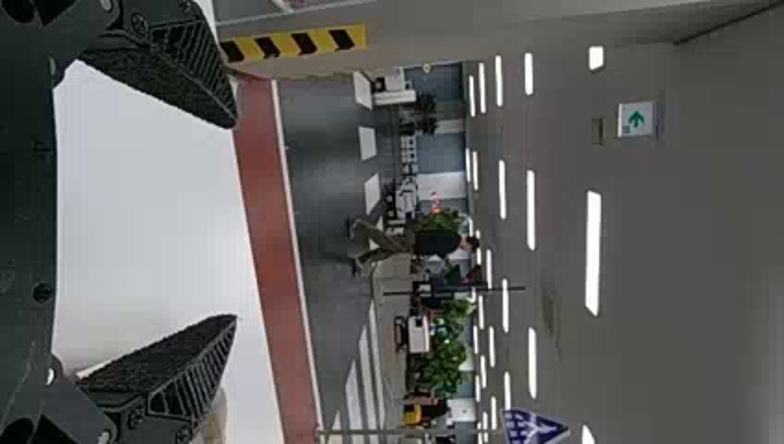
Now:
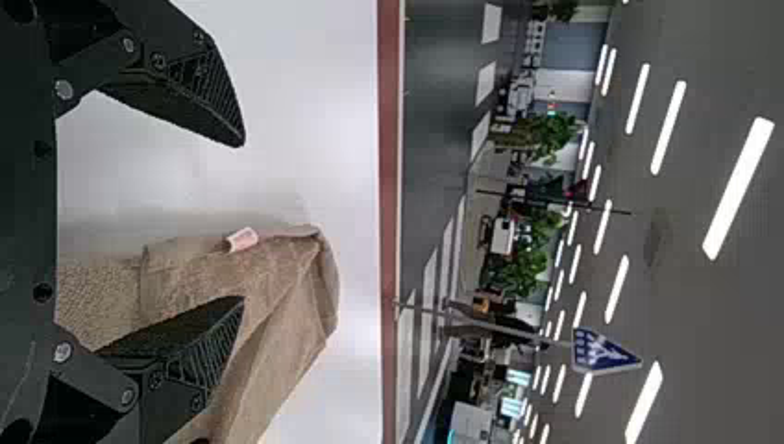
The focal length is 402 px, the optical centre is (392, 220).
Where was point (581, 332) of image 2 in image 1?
[509, 413]
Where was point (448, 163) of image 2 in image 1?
[350, 271]
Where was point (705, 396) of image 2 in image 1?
out of view
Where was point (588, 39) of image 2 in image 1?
[453, 146]
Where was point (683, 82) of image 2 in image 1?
[531, 171]
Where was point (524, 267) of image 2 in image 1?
[446, 361]
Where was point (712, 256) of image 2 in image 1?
[595, 311]
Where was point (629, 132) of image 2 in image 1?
[504, 217]
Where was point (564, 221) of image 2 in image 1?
[472, 306]
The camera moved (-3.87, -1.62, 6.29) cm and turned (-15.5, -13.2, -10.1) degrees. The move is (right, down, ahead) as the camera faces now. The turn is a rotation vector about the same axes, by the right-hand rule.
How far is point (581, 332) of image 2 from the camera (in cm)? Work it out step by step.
Same point in image 1: (509, 413)
Lens distortion: small
Without the rotation = (509, 413) rotated by (15.5, 13.2, 10.1) degrees = (574, 327)
Parallax in x = 574 − 581 = -7 px, too small to triangulate
Estimated depth ≈ 327.5 cm
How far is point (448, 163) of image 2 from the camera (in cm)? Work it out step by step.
Same point in image 1: (350, 271)
Lens distortion: small
Without the rotation = (350, 271) rotated by (15.5, 13.2, 10.1) degrees = (445, 162)
Parallax in x = 445 − 448 = -3 px, too small to triangulate
Estimated depth ≈ 505.9 cm
